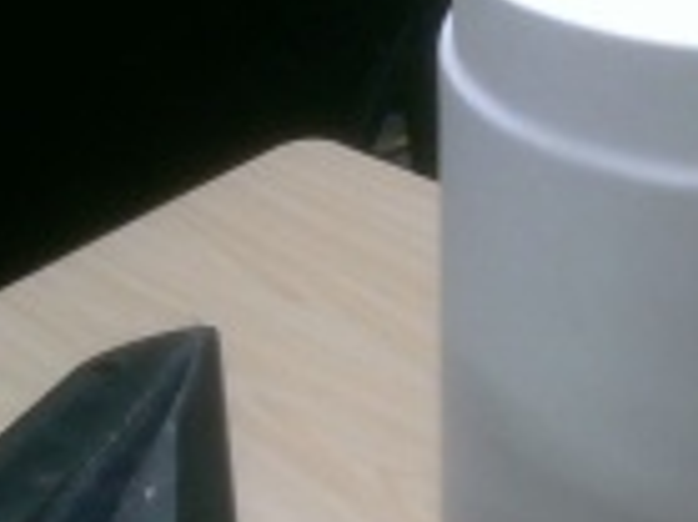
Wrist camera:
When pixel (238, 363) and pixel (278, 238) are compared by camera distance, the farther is pixel (278, 238).
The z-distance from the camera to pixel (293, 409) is 446 millimeters.
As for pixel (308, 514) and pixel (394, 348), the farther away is pixel (394, 348).
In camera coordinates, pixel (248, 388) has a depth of 461 millimeters.
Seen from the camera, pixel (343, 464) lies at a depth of 414 millimeters.
